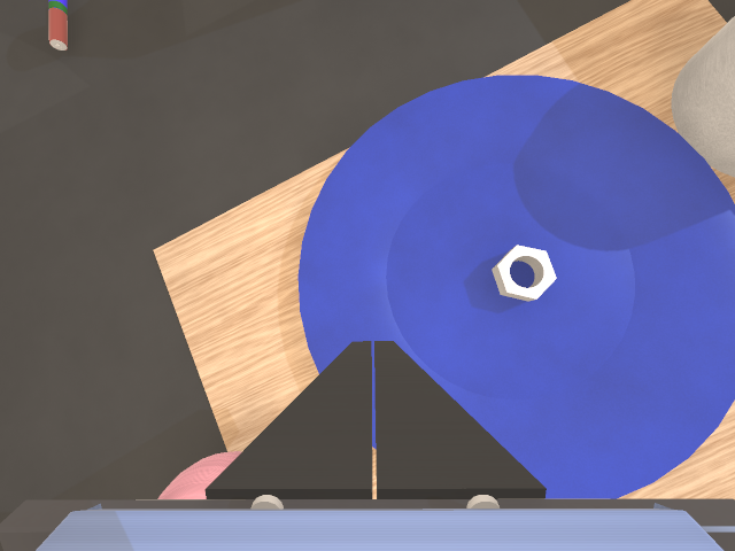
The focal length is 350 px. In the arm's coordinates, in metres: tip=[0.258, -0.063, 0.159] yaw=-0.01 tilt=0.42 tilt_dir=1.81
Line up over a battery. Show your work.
Battery: at (57, 24)
Where the gripper would land: (386, 350)
Error right in the image ≈ -0.238 m
Error up in the image ≈ 0.234 m
Image right, in the arm's axes = (cos(yaw), sin(yaw)) = (cos(-0.01), sin(-0.01)) = (1.000, -0.010)
Image up, in the arm's axes = (-sin(yaw), cos(yaw)) = (0.010, 1.000)
Move = error right × image right + error up × image up = -0.238 × (1.000, -0.010) + 0.234 × (0.010, 1.000) = (-0.236, 0.236) m
New position = tip + move = (0.258, -0.063) + (-0.236, 0.236) = (0.022, 0.173) m
Distance to move = √((-0.236)² + 0.236²) = 0.334 m
Lined up already (within 0.02 m)? 0.334 ≥ 0.02, so no
